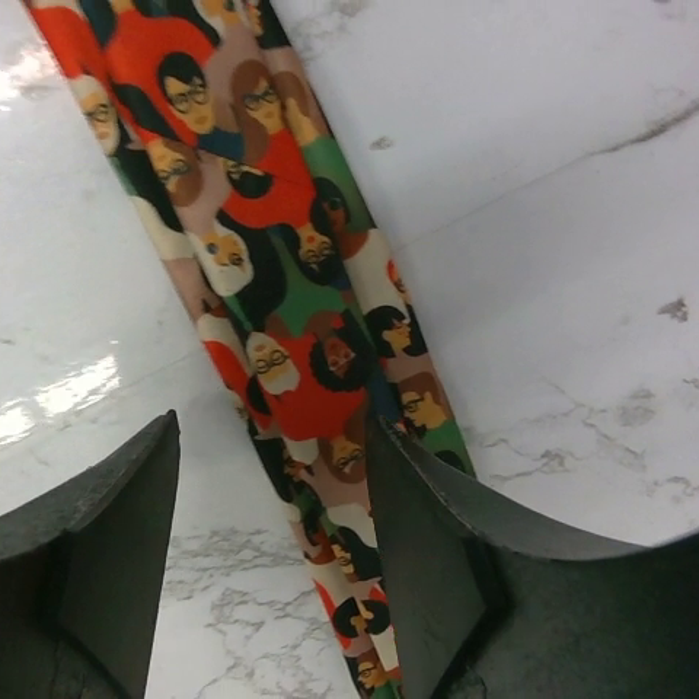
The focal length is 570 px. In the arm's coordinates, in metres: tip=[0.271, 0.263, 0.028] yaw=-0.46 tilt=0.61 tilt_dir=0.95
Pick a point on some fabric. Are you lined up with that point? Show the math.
Fabric: at (195, 95)
Spot straight below the gripper: (269, 424)
Gap right in the picture ≈ -0.015 m
Gap up in the picture ≈ 0.081 m
Picture right, in the arm's axes = (cos(yaw), sin(yaw)) = (cos(-0.46), sin(-0.46)) = (0.896, -0.444)
Picture up, in the arm's axes = (-sin(yaw), cos(yaw)) = (0.444, 0.896)
Move = gap right × picture right + gap up × picture up = -0.015 × (0.896, -0.444) + 0.081 × (0.444, 0.896) = (0.023, 0.079) m
Target = tip + move = (0.271, 0.263) + (0.023, 0.079) = (0.294, 0.342) m
Length of the move = √(0.023² + 0.079²) = 0.082 m
Lined up (within 0.02 m)? 0.082 ≥ 0.02, so no
